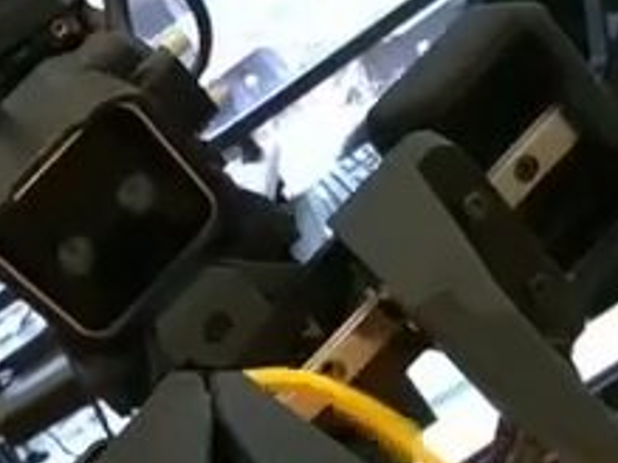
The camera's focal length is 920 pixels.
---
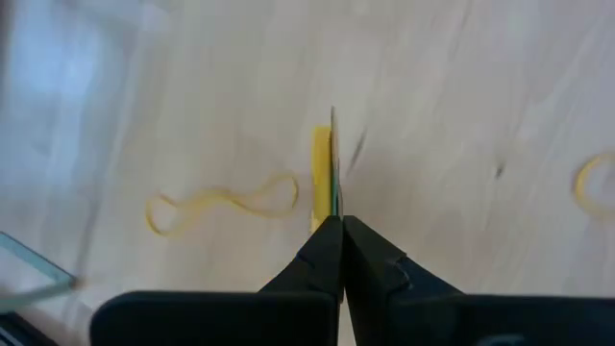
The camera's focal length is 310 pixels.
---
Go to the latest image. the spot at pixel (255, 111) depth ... 9.9 inches.
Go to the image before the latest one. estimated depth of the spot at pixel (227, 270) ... 8.0 inches.
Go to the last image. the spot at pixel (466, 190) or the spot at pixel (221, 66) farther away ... The spot at pixel (221, 66).
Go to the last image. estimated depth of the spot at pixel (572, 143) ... 6.9 inches.
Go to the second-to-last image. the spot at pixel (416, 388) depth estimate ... 8.7 inches.
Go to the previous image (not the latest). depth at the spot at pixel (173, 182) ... 7.8 inches.
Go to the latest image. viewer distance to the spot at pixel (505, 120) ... 7.4 inches.
